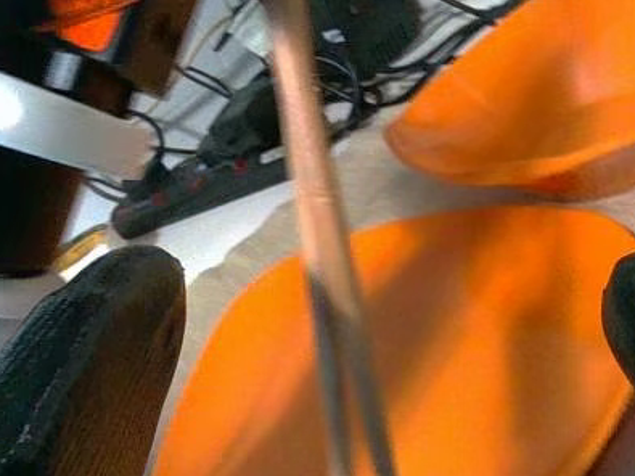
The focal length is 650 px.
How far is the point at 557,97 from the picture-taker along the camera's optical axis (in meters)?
0.38

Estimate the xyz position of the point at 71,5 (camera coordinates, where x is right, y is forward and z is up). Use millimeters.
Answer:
(-41, 107, 39)

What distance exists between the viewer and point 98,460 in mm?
71

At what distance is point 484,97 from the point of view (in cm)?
38.3

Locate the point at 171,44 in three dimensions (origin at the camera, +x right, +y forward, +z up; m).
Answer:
(-0.028, 0.125, 0.038)

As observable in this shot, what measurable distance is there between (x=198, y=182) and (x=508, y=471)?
1.514 ft

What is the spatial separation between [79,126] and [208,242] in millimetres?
444

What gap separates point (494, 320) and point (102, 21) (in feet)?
0.68

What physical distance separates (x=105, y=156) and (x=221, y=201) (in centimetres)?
48.4

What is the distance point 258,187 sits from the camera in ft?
1.88

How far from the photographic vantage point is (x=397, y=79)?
565mm

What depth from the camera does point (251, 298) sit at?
38.5 cm

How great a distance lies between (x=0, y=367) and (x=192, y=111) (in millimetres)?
759

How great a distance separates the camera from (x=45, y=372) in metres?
0.07

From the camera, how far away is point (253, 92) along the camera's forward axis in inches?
21.85

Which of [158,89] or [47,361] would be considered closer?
[47,361]

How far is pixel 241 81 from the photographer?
805mm

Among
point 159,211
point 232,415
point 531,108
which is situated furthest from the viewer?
point 159,211

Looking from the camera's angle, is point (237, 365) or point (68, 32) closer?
point (68, 32)

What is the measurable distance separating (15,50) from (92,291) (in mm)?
53

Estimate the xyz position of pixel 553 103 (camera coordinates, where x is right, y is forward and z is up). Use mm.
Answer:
(141, 376, 81)

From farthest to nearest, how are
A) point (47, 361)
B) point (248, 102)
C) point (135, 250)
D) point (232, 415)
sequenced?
1. point (248, 102)
2. point (232, 415)
3. point (135, 250)
4. point (47, 361)

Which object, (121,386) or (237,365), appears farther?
(237,365)
